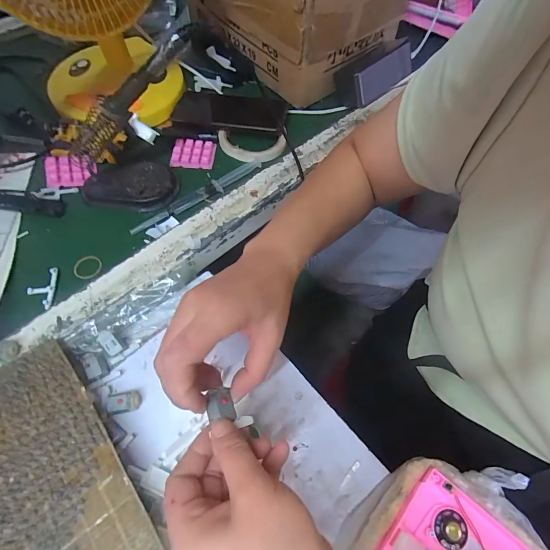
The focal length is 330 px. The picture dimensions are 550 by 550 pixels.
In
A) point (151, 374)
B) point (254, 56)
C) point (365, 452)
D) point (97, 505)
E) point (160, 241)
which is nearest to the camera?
point (97, 505)

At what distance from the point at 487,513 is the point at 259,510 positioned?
0.219 metres

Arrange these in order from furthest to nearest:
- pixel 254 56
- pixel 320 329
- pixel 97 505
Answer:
pixel 320 329
pixel 254 56
pixel 97 505

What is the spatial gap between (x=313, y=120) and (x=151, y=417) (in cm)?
48.8

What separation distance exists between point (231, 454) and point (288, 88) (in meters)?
0.513

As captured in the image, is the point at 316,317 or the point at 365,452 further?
the point at 316,317

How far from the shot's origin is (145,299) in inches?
14.87

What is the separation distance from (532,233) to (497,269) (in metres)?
0.033

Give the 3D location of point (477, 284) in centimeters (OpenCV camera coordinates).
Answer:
(15.5, 0.8, 23.5)

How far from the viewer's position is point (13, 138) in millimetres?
499

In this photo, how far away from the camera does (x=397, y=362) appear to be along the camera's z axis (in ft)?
1.369

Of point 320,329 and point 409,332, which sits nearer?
point 409,332

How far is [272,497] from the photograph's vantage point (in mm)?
179

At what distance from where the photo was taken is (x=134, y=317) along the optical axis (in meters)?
0.372

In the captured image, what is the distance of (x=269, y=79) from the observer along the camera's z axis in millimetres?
543

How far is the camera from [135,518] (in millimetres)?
265

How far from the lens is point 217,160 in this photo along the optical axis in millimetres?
487

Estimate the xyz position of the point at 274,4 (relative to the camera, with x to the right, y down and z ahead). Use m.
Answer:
(0.002, -0.339, 0.427)

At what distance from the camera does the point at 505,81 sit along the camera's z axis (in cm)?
18.8

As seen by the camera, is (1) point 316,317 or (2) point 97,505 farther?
(1) point 316,317

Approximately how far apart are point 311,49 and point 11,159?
439 millimetres

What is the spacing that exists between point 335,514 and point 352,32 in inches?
23.94

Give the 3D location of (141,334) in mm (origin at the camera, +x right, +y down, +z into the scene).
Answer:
(-146, 67, 372)
